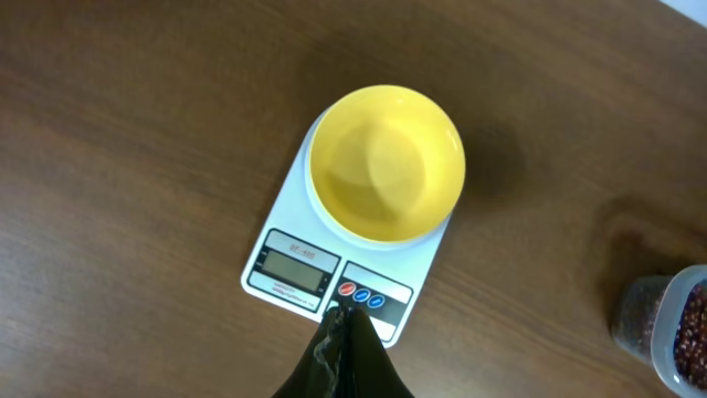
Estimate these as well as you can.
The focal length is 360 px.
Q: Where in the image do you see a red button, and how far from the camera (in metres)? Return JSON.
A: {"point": [347, 290], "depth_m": 0.32}
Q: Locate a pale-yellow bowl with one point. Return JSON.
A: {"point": [386, 166]}
